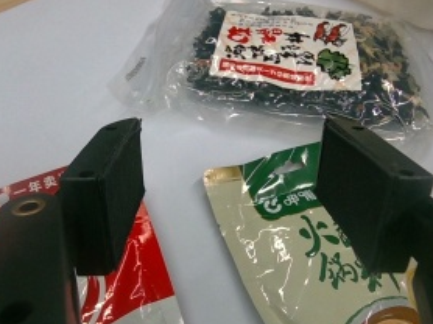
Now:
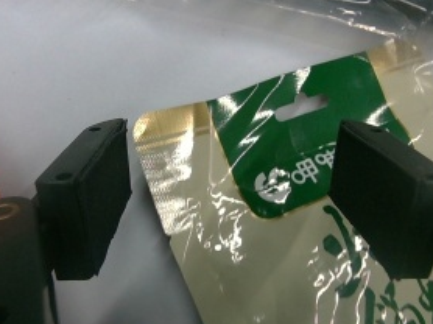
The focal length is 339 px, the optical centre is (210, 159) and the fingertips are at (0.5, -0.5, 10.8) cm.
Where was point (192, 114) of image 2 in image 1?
[231, 170]
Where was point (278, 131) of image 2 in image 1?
[277, 179]
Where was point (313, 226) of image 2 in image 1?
[294, 224]
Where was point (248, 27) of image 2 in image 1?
[260, 130]
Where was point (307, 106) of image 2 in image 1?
[294, 167]
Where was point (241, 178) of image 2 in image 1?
[257, 202]
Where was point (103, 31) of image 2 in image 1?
[187, 134]
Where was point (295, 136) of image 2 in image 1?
[287, 182]
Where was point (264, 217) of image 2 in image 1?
[269, 219]
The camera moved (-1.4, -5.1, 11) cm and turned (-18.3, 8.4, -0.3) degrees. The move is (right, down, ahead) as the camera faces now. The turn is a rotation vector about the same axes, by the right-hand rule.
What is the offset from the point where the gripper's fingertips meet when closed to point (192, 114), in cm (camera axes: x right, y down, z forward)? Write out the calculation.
Match in image 1: (231, 170)
Lens distortion: small
Without the rotation = (231, 170) rotated by (18.3, -8.4, 0.3) degrees = (181, 59)
Shift in y = 59 - 114 = -55 px
Pixels from centre = 59 - 159 = -100 px
Depth = (focal length × move down - pixels from centre × move ahead) / shift = (339 × (-5.1) - (-100) × 11) / (-55) = (-1728.9 - (-1100)) / (-55) = -628.9 / (-55) = 11.4 cm
Right of the camera = (x - centre x) × depth / focal length = (192 - 210) × 11.4 / 339 = -0.6 cm
Down from the camera = (y - centre y) × depth / focal length = (114 - 159) × 11.4 / 339 = -1.5 cm
From the fingertips = (right, down, depth) - fingertips = (-0.6, -1.5, 11.4) - (0.5, -0.5, 10.8) = (-1.1, -1.0, 0.6) cm
Between the fingers? maybe
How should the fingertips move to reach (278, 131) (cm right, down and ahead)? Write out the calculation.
Match in image 1: (277, 179)
Lens distortion: small
Without the rotation = (277, 179) rotated by (18.3, -8.4, 0.3) degrees = (228, 69)
Shift in y = 69 - 131 = -62 px
Pixels from centre = 69 - 159 = -90 px
Depth = (focal length × move down - pixels from centre × move ahead) / shift = (339 × (-5.1) - (-90) × 11) / (-62) = (-1728.9 - (-990)) / (-62) = -738.9 / (-62) = 11.9 cm
Right of the camera = (x - centre x) × depth / focal length = (278 - 210) × 11.9 / 339 = 2.4 cm
Down from the camera = (y - centre y) × depth / focal length = (131 - 159) × 11.9 / 339 = -1.0 cm
From the fingertips = (right, down, depth) - fingertips = (2.4, -1.0, 11.9) - (0.5, -0.5, 10.8) = (1.9, -0.5, 1.1) cm
Between the fingers? maybe
